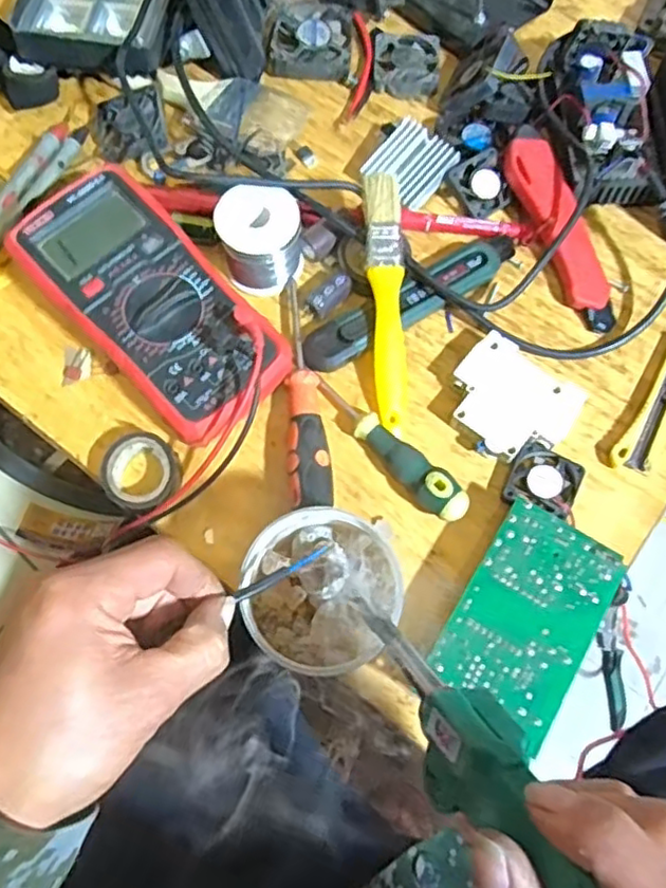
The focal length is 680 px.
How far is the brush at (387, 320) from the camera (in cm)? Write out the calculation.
Opposite edges: (381, 173), (392, 434)
Physical size across the line of sight ≈ 16.8 cm
Size in the image = √((392 − 381)² + (434 − 173)²) = 261 px
Distance = focal length × physical size ÷ size in the image = 680 × 16.8 ÷ 261 = 43.8 cm
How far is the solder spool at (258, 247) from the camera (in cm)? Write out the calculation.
Opposite edges: (258, 185), (258, 296)
Physical size across the line of sight ≈ 7.3 cm
Size in the image = 296 − 185 = 111 px
Distance = focal length × physical size ÷ size in the image = 680 × 7.3 ÷ 111 = 44.7 cm
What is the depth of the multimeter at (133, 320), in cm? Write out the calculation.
Opposite edges: (67, 186), (264, 397)
Physical size across the line of sight ≈ 18.3 cm
Size in the image = √((264 − 67)² + (397 − 186)²) = 289 px
Distance = focal length × physical size ÷ size in the image = 680 × 18.3 ÷ 289 = 43.1 cm
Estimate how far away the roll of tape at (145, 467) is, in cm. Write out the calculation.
Opposite edges: (99, 473), (181, 473)
Physical size across the line of sight ≈ 5.0 cm
Size in the image = 181 − 99 = 82 px
Distance = focal length × physical size ÷ size in the image = 680 × 5.0 ÷ 82 = 41.5 cm
